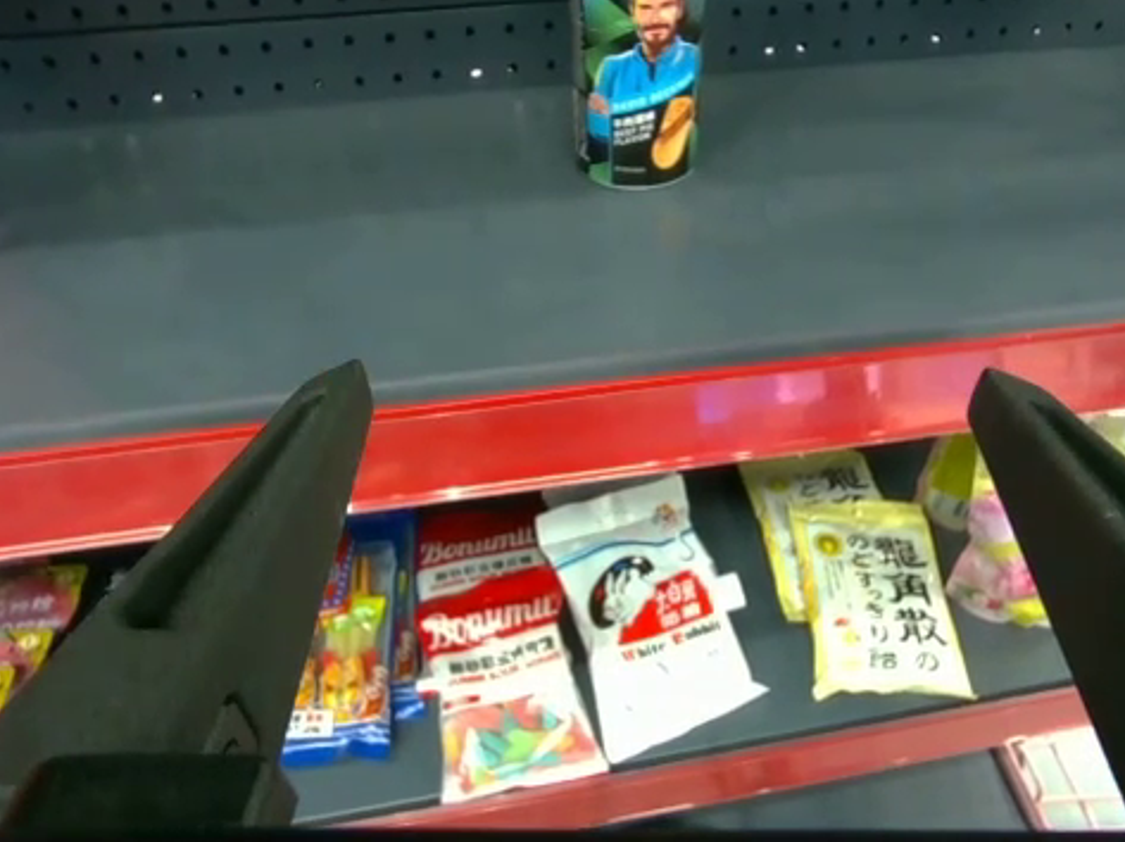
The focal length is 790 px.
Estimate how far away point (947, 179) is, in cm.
43.1
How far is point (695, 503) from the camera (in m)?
0.801
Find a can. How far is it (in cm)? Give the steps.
Pixel: (636, 22)
Opposite edges: (576, 86), (698, 86)
Size in the image = 698 - 576 = 122 px
Real size: about 6.1 cm
Depth = focal length * real size / size in the image = 790 * 6.1 / 122 = 39.5 cm
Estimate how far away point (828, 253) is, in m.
0.376
